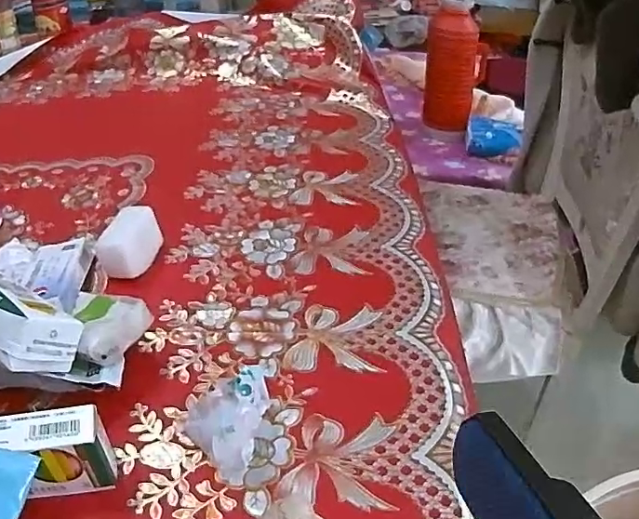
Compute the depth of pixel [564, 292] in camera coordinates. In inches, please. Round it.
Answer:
35
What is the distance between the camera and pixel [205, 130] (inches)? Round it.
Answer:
27
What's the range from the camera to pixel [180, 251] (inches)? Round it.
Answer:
19
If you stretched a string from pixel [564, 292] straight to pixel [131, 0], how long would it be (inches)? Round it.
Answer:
38
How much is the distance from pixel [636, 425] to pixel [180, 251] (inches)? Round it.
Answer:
48
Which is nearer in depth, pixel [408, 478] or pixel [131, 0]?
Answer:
pixel [408, 478]
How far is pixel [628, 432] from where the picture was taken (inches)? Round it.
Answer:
47
